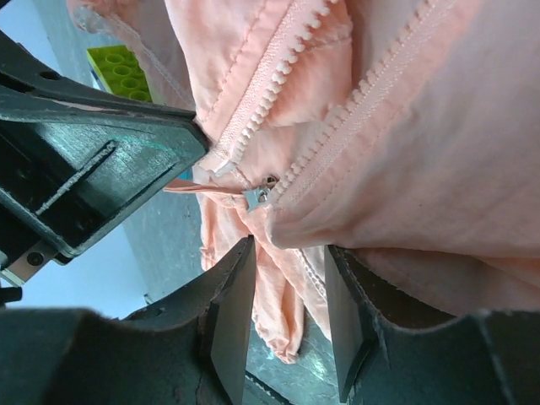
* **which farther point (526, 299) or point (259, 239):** Point (259, 239).
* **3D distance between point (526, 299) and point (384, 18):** 7.8 centimetres.
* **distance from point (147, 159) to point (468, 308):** 11.9 centimetres.
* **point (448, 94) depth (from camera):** 8.0 centimetres.
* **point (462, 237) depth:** 8.9 centimetres.
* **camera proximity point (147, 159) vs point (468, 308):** Point (468, 308).
